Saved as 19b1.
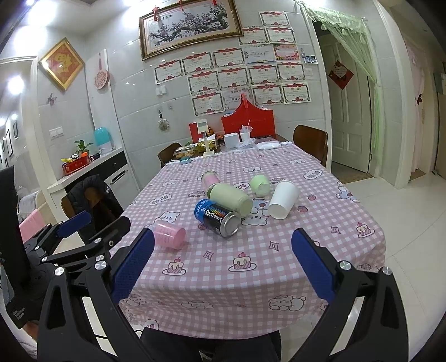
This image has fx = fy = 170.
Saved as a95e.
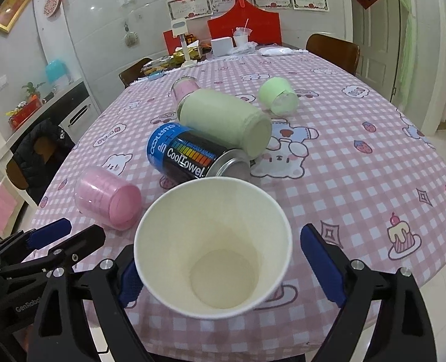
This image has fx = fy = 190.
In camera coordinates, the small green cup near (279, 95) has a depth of 10.4 inches.
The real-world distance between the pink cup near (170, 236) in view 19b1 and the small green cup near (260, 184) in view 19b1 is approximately 11.7 inches.
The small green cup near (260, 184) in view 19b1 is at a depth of 20.0 inches.
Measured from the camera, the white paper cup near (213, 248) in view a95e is 5.5 inches away.
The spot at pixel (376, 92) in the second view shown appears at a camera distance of 12.6 inches.
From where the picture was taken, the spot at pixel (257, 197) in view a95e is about 4.1 inches away.
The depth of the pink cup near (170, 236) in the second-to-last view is 14.2 inches.
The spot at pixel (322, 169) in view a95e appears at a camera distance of 8.1 inches.
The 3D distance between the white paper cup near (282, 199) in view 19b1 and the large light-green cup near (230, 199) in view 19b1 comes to 5.1 inches.
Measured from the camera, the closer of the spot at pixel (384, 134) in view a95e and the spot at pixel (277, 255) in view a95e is the spot at pixel (277, 255) in view a95e.
